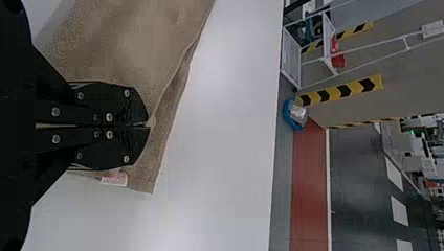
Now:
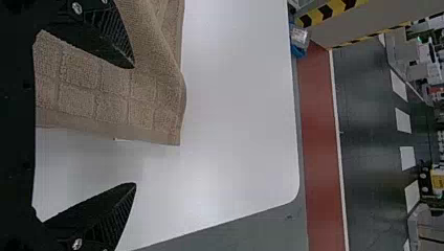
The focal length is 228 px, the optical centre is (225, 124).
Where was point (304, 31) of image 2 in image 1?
[302, 109]
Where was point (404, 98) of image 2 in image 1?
[400, 188]
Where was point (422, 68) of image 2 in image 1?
[417, 160]
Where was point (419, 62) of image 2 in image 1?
[413, 154]
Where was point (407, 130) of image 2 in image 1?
[404, 222]
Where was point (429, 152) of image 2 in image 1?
[430, 250]
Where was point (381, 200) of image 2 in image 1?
out of view
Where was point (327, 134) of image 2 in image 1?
[317, 212]
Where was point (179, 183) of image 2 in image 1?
[146, 234]
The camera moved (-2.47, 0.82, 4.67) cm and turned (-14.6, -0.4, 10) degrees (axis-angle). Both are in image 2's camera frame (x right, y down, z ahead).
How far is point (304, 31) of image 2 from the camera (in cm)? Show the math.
Same point in image 1: (302, 109)
Lens distortion: small
Without the rotation = (302, 109) rotated by (14.6, 0.4, -10) degrees = (299, 34)
Parallax in x = 299 - 304 = -5 px, too small to triangulate
Depth by eye ~ 204.1 cm
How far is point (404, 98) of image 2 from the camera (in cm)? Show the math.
Same point in image 1: (400, 188)
Lens distortion: small
Without the rotation = (400, 188) rotated by (14.6, 0.4, -10) degrees = (402, 98)
Parallax in x = 402 - 404 = -2 px, too small to triangulate
Depth by eye ~ 659.3 cm
